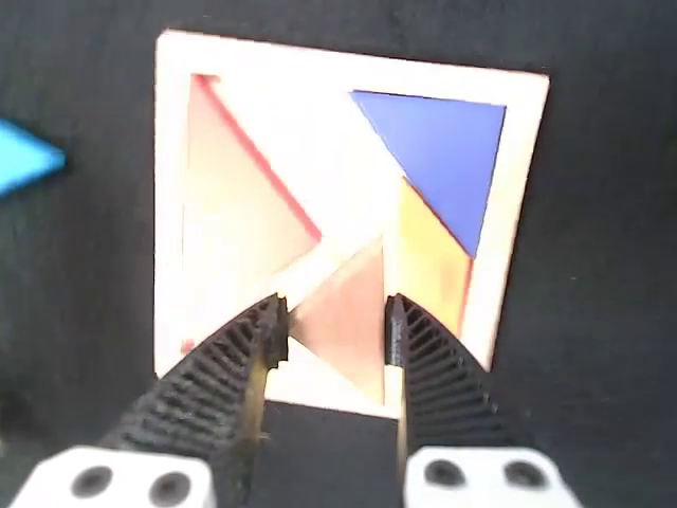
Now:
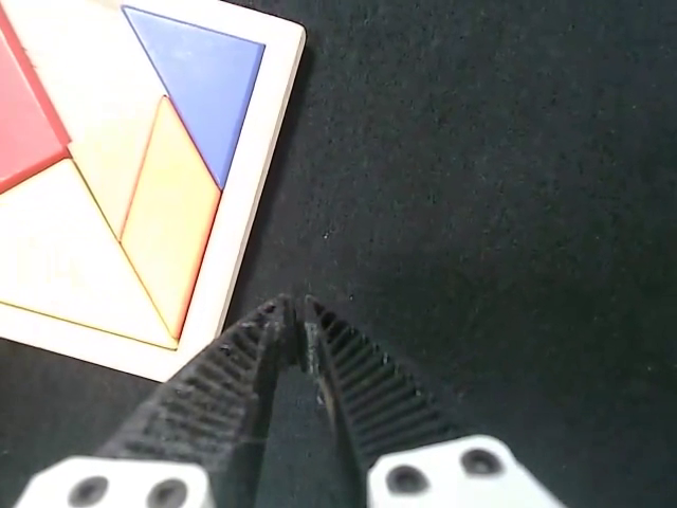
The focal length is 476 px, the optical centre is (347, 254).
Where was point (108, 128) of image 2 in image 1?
[355, 218]
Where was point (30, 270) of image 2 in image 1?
[310, 349]
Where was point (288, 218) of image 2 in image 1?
[539, 275]
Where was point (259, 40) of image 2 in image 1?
[498, 102]
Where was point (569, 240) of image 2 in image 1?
out of view
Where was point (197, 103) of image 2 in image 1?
[438, 180]
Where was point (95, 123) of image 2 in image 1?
[343, 214]
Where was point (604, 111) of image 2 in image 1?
out of view
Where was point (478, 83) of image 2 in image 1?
out of view
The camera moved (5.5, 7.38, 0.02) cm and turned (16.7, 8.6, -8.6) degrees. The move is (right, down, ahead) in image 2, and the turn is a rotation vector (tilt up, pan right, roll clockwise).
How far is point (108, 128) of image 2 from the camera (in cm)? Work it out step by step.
Same point in image 1: (355, 218)
Lens distortion: small
Without the rotation = (355, 218) rotated by (-16.7, -8.6, 8.6) degrees = (277, 355)
Disparity in y = 355 - 128 = 227 px
Pixels from centre = 355 - 254 = 101 px
Depth = (focal length * move down - pixels from centre * move ahead) / disparity = (476 * 7.38 - 101 * 0.02) / 227 = (3512.88 - 2.02) / 227 = 3510.86 / 227 = 15.5 cm
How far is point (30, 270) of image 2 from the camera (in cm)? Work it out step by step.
Same point in image 1: (310, 349)
Lens distortion: small
Without the rotation = (310, 349) rotated by (-16.7, -8.6, 8.6) degrees = (201, 498)
Disparity in y = 498 - 270 = 228 px
Pixels from centre = 498 - 254 = 244 px
Depth = (focal length * move down - pixels from centre * move ahead) / disparity = (476 * 7.38 - 244 * 0.02) / 228 = (3512.88 - 4.88) / 228 = 3508 / 228 = 15.4 cm
